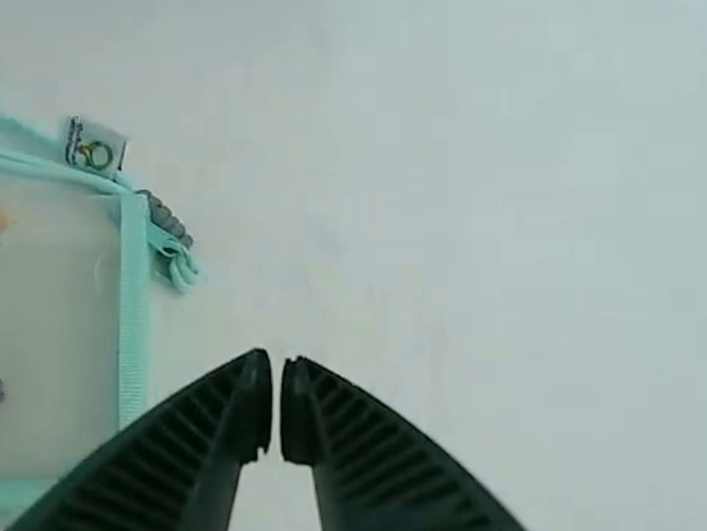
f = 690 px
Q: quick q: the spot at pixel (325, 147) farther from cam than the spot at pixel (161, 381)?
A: Yes.
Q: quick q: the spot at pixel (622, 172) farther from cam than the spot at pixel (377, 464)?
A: Yes.
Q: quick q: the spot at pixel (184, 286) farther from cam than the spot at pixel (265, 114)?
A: No.
